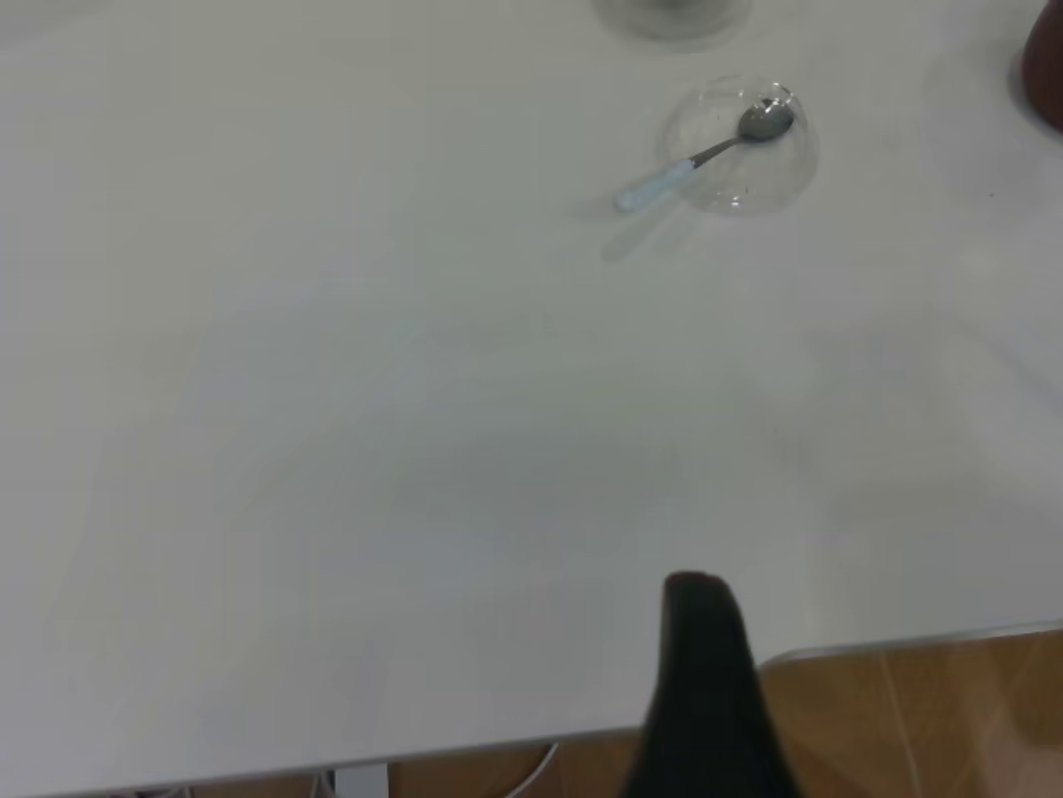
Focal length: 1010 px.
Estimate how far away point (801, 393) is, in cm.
51.3
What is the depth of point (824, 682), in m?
1.346
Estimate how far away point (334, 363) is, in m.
0.526
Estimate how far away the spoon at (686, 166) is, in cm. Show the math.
Actual size ≈ 11.8 cm
Opposite edges: (616, 207), (789, 108)
Size in the image = √((789 - 616)² + (207 - 108)²) = 199 px
Distance from the camera = focal length · actual size / size in the image = 1010 · 11.8 / 199 = 59.9 cm
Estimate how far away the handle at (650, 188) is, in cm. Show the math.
Actual size ≈ 4.9 cm
Opposite edges: (617, 207), (693, 166)
Size in the image = √((693 - 617)² + (207 - 166)²) = 86 px
Distance from the camera = focal length · actual size / size in the image = 1010 · 4.9 / 86 = 57.5 cm
